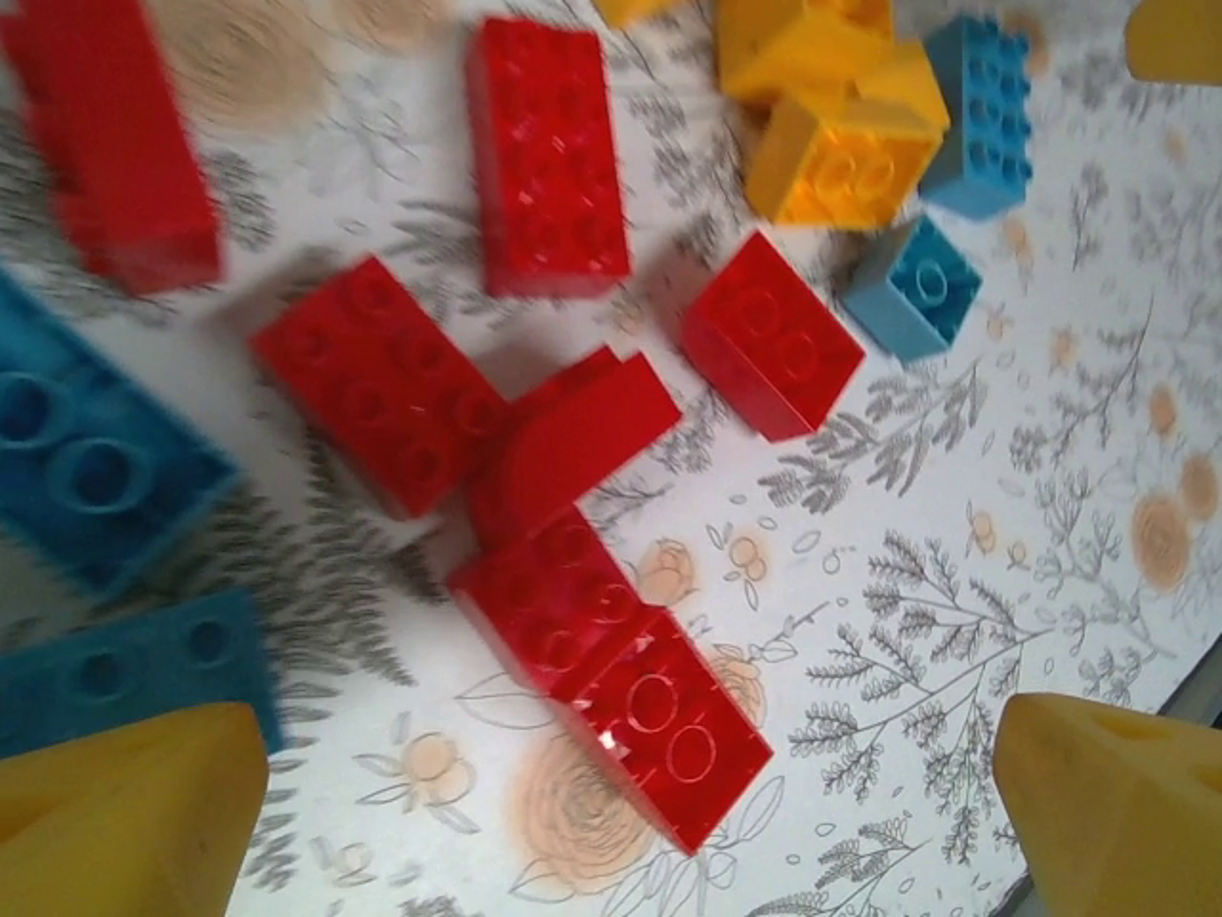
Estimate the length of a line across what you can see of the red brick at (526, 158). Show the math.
Real size ~ 3.5 cm
Edges: (474, 165), (615, 148)
Size in pixels = sqrt((615 - 474)**2 + (165 - 148)**2) = 142 px
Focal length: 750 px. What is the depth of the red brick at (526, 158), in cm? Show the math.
Distance = focal length * real size / size in pixels = 750 * 3.5 / 142 = 18.5 cm
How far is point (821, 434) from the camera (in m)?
0.228
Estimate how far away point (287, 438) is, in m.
0.161
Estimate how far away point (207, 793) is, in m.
0.082
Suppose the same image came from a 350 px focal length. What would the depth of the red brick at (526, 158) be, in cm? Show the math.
Distance = focal length * real size / size in pixels = 350 * 3.5 / 142 = 8.6 cm
